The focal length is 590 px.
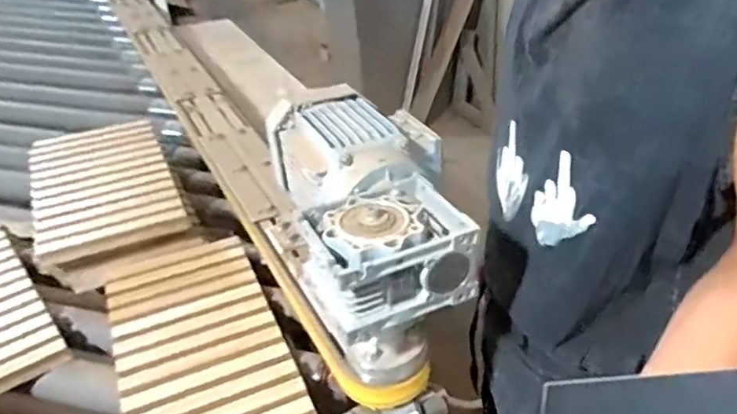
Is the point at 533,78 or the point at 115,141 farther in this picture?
the point at 115,141

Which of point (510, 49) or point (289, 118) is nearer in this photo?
point (510, 49)

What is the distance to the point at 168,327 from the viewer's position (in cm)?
77.5

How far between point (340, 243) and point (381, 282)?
0.169 ft

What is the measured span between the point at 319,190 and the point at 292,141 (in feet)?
0.291

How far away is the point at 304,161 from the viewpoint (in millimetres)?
712

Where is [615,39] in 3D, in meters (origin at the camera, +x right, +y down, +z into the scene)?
(0.212, -0.143, 0.495)

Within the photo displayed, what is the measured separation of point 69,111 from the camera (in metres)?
1.738

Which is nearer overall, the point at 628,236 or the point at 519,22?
the point at 628,236

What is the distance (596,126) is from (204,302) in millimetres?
548

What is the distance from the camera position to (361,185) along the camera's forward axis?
63.0 centimetres

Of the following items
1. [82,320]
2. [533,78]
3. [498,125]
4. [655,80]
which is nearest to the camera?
[655,80]

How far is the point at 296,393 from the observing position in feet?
2.154

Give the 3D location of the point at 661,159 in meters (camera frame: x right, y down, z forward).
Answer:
(0.255, -0.043, 0.494)

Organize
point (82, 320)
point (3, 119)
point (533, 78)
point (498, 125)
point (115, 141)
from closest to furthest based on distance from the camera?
1. point (533, 78)
2. point (498, 125)
3. point (82, 320)
4. point (115, 141)
5. point (3, 119)

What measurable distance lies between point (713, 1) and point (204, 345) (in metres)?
0.640

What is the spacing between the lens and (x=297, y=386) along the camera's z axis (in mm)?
665

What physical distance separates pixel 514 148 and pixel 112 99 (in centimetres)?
148.2

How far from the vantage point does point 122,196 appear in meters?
0.954

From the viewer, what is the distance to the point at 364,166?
2.100 ft

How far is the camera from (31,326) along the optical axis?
32.00 inches

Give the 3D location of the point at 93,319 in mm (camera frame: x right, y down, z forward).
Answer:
(-360, 151, 835)
